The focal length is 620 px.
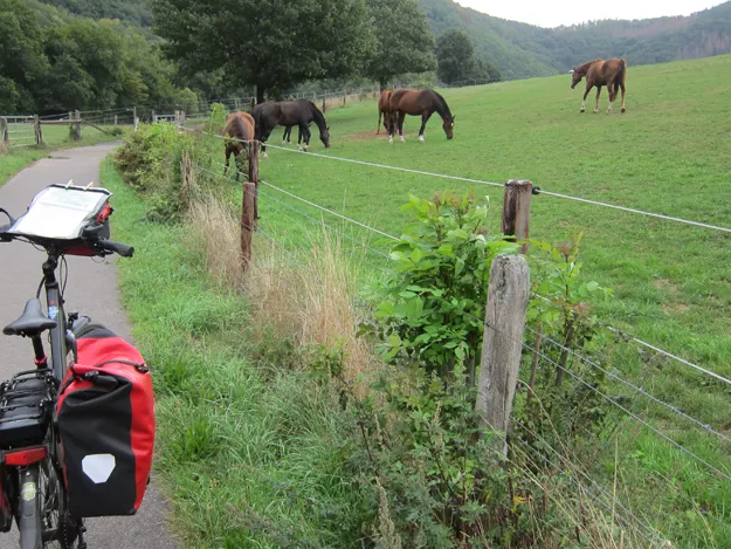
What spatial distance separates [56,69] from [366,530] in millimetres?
81727

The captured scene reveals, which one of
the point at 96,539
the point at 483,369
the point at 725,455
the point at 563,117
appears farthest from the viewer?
the point at 563,117

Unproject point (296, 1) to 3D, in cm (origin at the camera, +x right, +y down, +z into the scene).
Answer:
(-337, -1330, 3021)

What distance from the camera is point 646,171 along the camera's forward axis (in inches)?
511

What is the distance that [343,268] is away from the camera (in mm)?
4455

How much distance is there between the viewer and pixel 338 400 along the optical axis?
3446mm

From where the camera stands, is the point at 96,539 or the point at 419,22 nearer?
the point at 96,539

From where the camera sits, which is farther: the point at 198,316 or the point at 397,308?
the point at 198,316

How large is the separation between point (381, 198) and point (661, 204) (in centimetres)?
522

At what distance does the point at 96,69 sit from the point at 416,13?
47.0 m

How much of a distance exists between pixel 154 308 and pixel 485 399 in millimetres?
4378

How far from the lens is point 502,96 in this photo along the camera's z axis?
34378 mm

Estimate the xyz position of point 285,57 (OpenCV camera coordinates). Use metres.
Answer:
(-3.87, -10.53, 30.12)

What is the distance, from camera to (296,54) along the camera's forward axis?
30380 mm

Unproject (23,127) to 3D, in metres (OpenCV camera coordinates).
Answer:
(-19.01, -8.20, 34.17)

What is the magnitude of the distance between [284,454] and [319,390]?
446mm

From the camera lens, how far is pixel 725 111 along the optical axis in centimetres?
1817

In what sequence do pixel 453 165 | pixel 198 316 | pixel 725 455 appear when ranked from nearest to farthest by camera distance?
pixel 725 455 < pixel 198 316 < pixel 453 165

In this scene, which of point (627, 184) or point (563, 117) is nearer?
point (627, 184)

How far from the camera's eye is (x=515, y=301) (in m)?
2.25

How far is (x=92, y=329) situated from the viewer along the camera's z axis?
8.37ft

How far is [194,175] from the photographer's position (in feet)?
30.9

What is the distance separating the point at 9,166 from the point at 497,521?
19.5 meters
